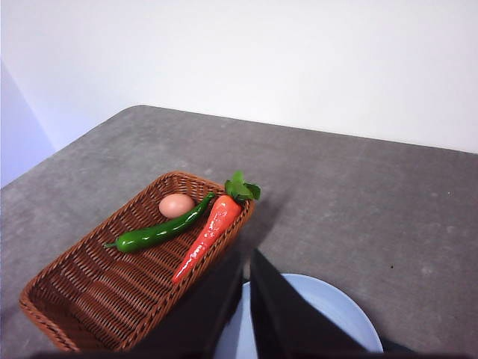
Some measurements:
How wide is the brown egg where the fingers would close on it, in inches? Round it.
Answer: 2
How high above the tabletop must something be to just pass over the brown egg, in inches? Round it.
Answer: 2
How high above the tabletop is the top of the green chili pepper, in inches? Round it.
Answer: 2
